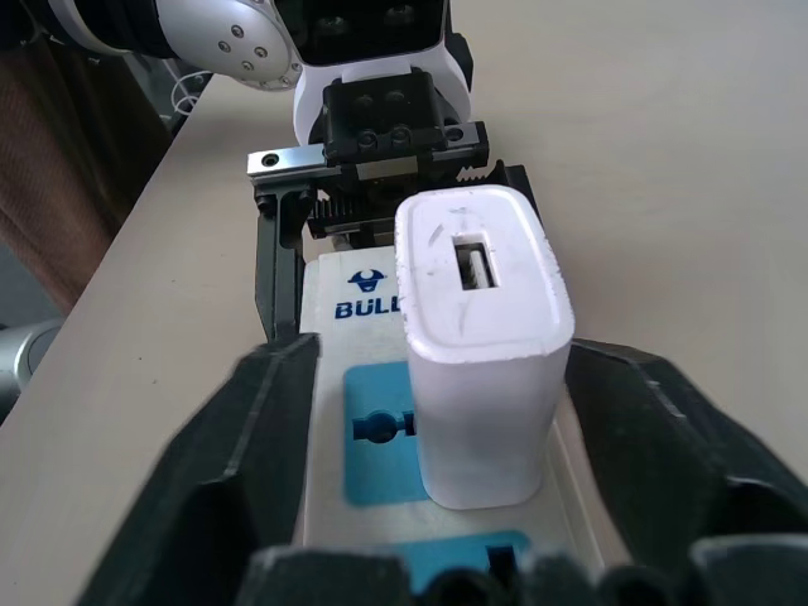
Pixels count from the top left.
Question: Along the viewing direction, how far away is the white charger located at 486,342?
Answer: 77 millimeters.

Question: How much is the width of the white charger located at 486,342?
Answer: 25 millimeters.

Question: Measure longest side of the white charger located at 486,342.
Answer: 63 millimeters.

